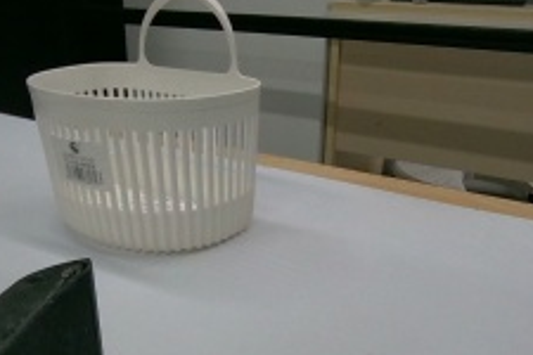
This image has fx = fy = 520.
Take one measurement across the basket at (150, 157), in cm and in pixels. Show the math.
Actual size ≈ 14.1 cm
Edges: (46, 152), (260, 101)
Size in the image = √((260 − 46)² + (152 − 101)²) = 220 px
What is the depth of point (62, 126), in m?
0.310
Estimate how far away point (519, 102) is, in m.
1.296
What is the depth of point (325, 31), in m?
1.139
